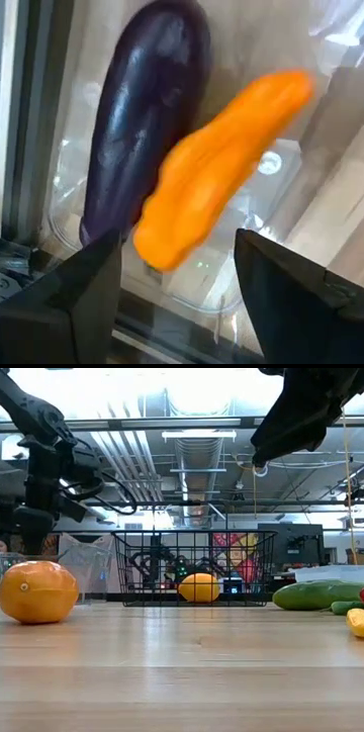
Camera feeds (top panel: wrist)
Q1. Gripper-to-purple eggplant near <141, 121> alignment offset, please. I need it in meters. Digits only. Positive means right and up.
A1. -0.014, 0.033

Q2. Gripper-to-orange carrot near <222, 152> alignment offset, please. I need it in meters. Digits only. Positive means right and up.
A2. 0.021, 0.021

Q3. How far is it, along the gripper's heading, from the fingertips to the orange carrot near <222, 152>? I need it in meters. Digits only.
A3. 0.040

